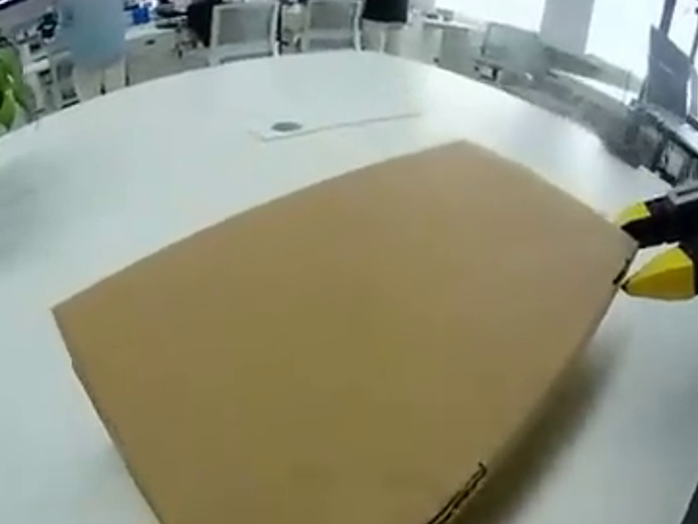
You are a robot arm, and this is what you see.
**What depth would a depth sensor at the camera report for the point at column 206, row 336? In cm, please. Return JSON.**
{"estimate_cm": 12.5}

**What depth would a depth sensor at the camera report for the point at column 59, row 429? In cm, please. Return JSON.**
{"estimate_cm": 18.3}

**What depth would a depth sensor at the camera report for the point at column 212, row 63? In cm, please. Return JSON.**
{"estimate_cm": 225.2}

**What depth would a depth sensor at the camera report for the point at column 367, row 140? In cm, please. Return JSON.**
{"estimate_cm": 53.2}

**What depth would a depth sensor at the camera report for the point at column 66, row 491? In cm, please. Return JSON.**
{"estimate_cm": 15.5}

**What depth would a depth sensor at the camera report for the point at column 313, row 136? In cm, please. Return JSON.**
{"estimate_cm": 53.1}

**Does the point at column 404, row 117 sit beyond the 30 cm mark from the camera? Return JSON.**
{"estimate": true}

